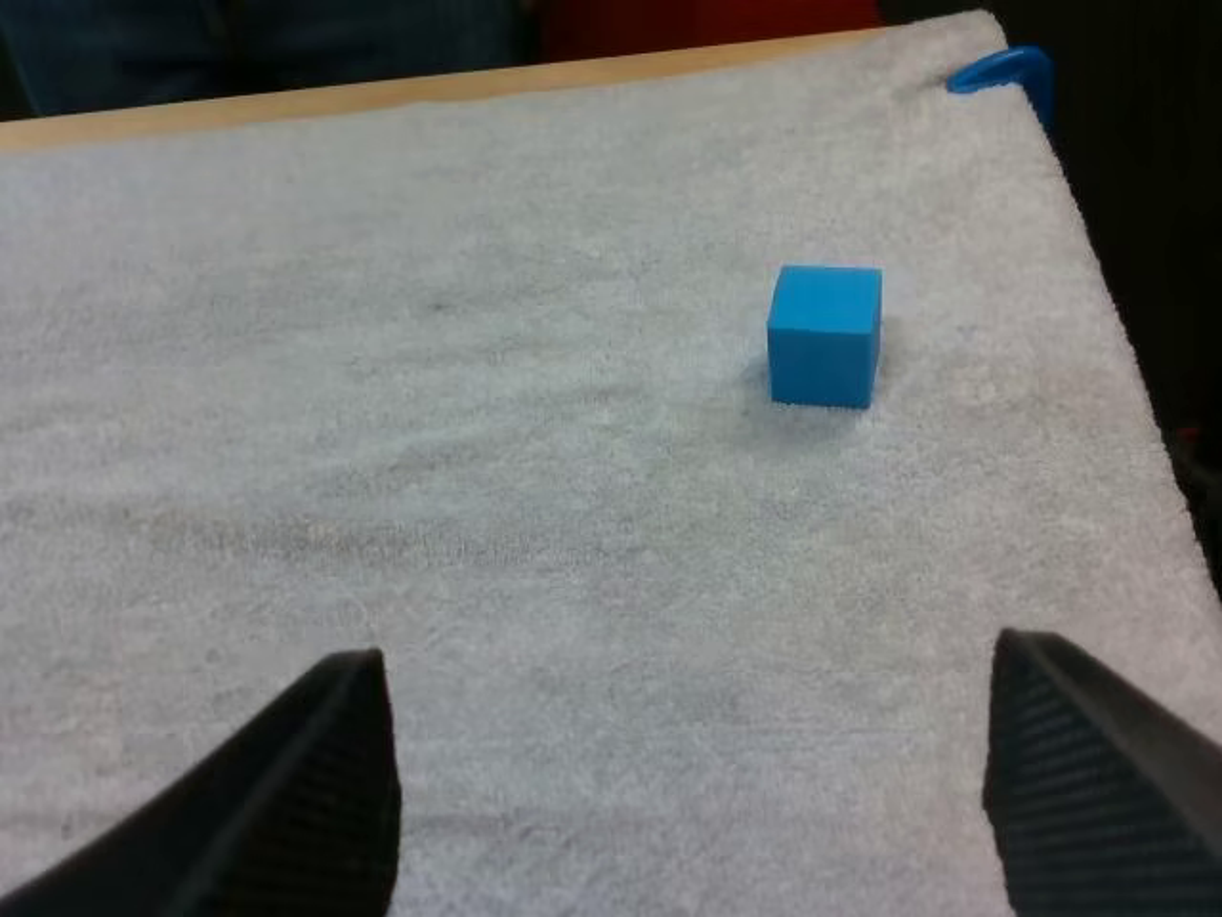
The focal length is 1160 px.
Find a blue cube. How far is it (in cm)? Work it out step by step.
Position in the image: (825, 316)
Opposite edges: (821, 404), (826, 268)
Size in pixels = sqrt((826 - 821)**2 + (404 - 268)**2) = 136 px
Physical size ~ 5.4 cm
Distance = focal length * physical size / size in pixels = 1160 * 5.4 / 136 = 46.1 cm
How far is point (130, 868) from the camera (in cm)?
7.9
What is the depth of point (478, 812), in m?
0.361
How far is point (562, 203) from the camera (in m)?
0.595
